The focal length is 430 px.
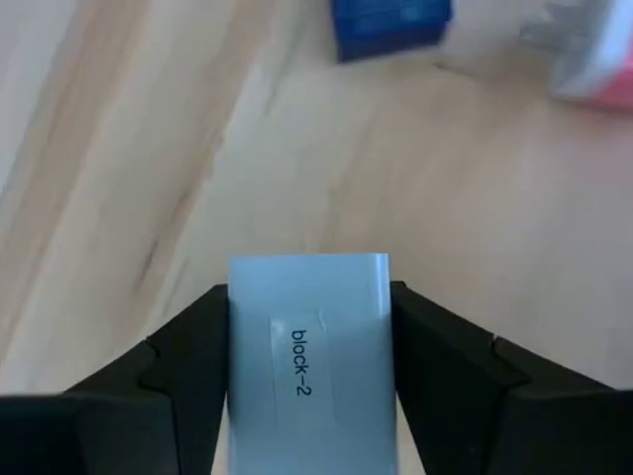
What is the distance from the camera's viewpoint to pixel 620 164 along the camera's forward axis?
0.136 metres

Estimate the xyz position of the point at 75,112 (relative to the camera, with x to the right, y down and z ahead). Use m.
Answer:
(-0.088, -0.046, 0.149)

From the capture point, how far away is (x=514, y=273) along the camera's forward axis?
0.442 feet

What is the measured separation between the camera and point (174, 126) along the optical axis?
14.6cm

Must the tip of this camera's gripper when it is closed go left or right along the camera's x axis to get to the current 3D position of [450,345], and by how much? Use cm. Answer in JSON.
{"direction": "right", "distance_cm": 2.2}

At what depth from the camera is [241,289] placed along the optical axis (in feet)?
0.301

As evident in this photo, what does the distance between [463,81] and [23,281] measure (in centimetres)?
16.5

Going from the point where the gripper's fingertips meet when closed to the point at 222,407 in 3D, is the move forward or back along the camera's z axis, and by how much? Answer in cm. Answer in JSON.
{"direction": "back", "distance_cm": 2.0}

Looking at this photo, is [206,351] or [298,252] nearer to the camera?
[206,351]

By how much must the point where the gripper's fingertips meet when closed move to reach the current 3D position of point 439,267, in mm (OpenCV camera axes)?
(38, -9, 26)

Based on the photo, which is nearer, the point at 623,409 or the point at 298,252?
the point at 623,409

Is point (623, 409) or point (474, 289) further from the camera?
point (474, 289)

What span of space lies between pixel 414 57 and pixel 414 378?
10.4 centimetres

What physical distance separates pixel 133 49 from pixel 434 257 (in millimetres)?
128

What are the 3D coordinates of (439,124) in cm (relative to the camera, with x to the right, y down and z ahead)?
(3.9, -3.6, 14.0)

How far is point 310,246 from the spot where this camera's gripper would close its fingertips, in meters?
0.033

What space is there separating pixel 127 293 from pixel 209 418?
7.7cm

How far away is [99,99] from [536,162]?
0.488 ft

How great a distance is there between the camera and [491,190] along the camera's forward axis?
0.137 meters

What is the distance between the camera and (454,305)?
0.442 feet

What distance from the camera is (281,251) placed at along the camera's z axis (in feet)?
0.457

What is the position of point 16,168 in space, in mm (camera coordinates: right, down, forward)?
(-111, -26, 148)

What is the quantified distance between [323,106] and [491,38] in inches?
2.25

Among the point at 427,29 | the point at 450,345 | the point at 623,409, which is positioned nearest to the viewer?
the point at 623,409

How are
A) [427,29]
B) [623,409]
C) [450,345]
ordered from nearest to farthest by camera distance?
[623,409] → [450,345] → [427,29]

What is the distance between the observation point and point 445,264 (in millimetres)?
136

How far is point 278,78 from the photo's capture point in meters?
0.145
